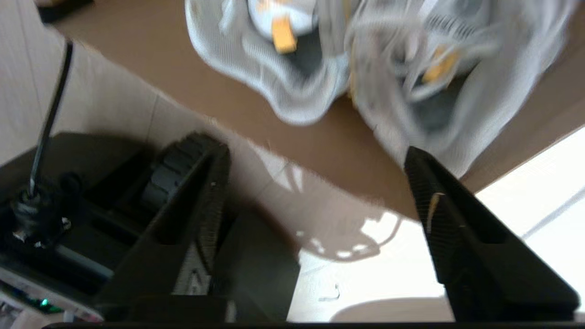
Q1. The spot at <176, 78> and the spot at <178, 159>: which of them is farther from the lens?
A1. The spot at <178, 159> is farther.

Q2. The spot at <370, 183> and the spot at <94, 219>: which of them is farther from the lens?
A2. The spot at <94, 219> is farther.

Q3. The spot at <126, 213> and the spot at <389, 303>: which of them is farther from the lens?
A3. The spot at <389, 303> is farther.

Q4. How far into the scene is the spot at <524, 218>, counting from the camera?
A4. Somewhere near 34.5 centimeters.

